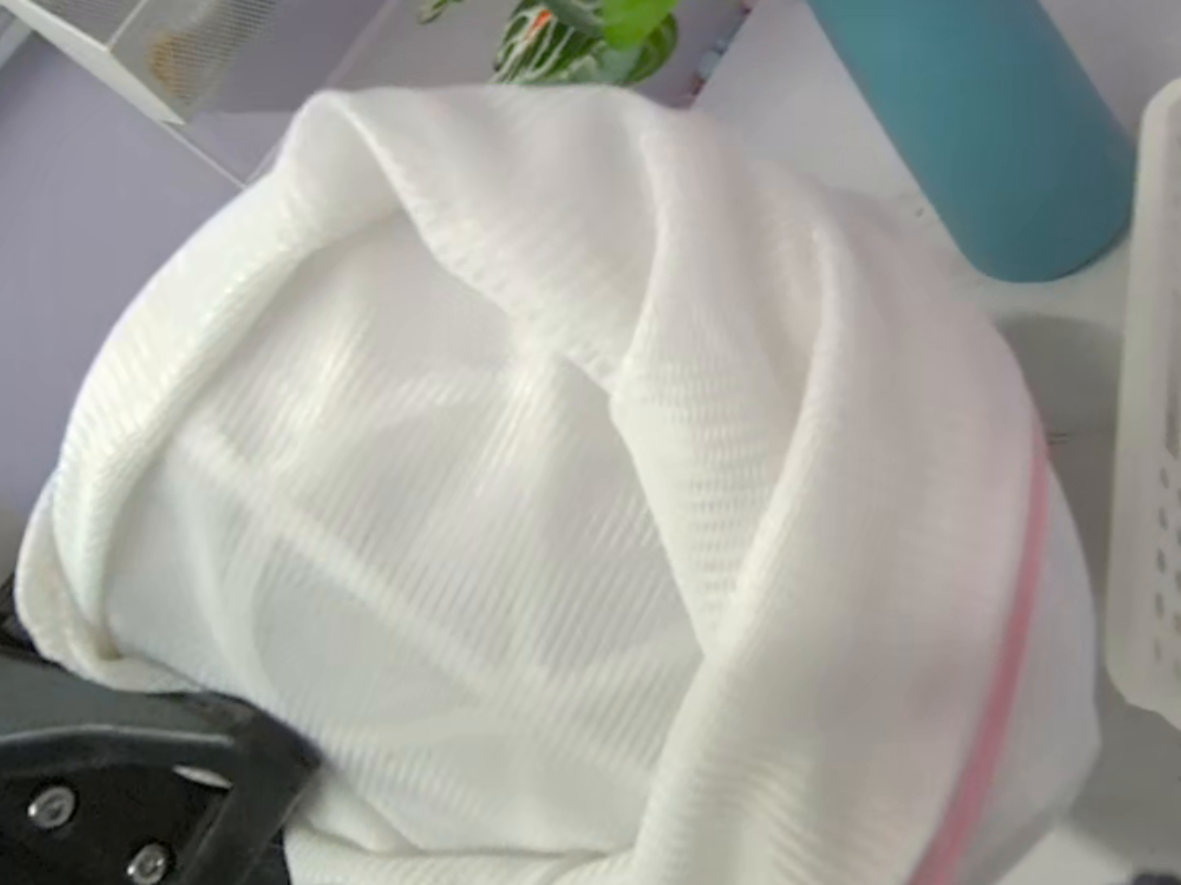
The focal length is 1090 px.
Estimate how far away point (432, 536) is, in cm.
14.8
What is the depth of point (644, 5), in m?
0.32
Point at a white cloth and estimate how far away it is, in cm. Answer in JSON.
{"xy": [553, 452], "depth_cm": 14.4}
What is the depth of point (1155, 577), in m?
0.36
